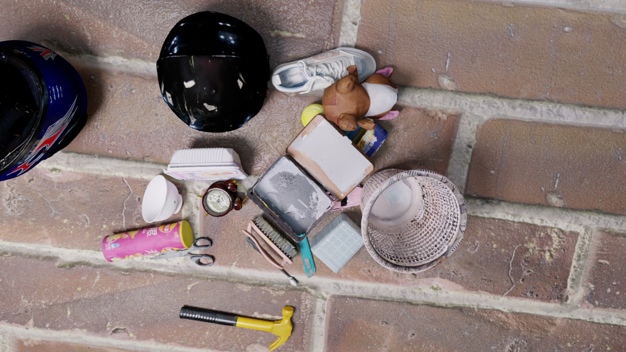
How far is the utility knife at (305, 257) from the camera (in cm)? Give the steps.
Edge pixels: (302, 240), (312, 276)
Physical size across the line of sight ≈ 9.6 cm
Size in the image = √((312 - 302)² + (276 - 240)²) = 37 px
Focal length ≈ 450 px
Distance from the camera = focal length · physical size / size in the image = 450 · 9.6 / 37 = 116.8 cm
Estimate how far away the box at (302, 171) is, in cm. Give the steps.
Edge pixels: (269, 217), (348, 138)
Physical size across the line of sight ≈ 25.7 cm
Size in the image = √((348 - 269)² + (217 - 138)²) = 112 px
Distance from the camera = focal length · physical size / size in the image = 450 · 25.7 / 112 = 103.3 cm
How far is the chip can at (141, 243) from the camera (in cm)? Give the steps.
Edge pixels: (102, 251), (192, 233)
Physical size across the line of sight ≈ 23.2 cm
Size in the image = √((192 - 102)² + (251 - 233)²) = 92 px
Distance from the camera = focal length · physical size / size in the image = 450 · 23.2 / 92 = 113.5 cm
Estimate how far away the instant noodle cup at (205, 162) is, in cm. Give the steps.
Edge pixels: (163, 171), (244, 171)
Physical size across the line of sight ≈ 18.9 cm
Size in the image = 244 - 163 = 81 px
Distance from the camera = focal length · physical size / size in the image = 450 · 18.9 / 81 = 105.0 cm
